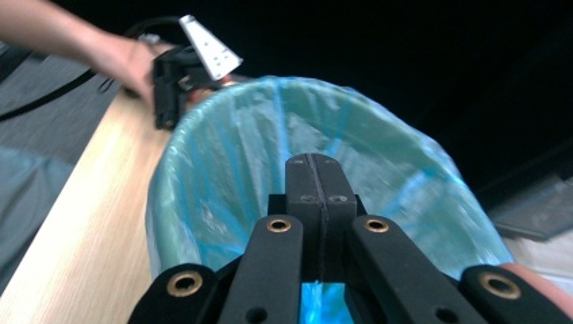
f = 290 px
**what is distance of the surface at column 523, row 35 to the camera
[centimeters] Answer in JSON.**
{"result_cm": 114.9}

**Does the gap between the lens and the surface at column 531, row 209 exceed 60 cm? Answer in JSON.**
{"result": true}

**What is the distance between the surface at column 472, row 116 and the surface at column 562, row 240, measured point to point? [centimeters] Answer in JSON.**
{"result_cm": 120.3}

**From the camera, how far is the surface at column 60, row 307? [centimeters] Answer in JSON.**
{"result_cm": 24.6}

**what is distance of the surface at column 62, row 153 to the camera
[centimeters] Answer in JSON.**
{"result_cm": 103.8}

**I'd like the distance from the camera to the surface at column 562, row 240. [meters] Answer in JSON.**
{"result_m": 1.847}

